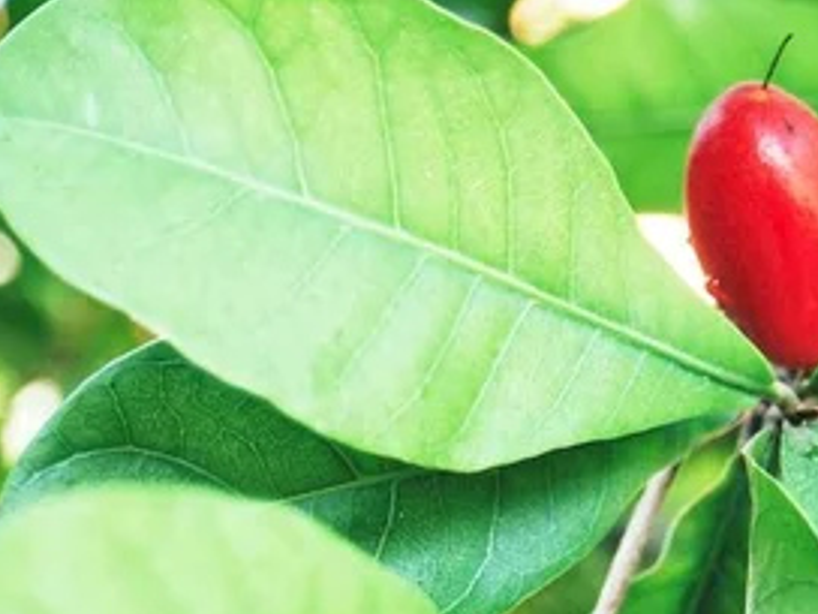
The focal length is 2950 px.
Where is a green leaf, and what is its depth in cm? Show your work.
Position in the image: (344, 483)
Edge pixels: (49, 422), (602, 531)
Span in pixels = √((602 − 49)² + (531 − 422)²) = 564 px
Actual span ≈ 4.9 cm
Distance = focal length × actual span ÷ span in pixels = 2950 × 4.9 ÷ 564 = 25.6 cm
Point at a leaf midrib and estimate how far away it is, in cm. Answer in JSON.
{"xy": [398, 239], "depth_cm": 23.9}
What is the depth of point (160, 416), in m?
0.26
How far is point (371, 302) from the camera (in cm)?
23.7
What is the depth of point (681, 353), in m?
0.26
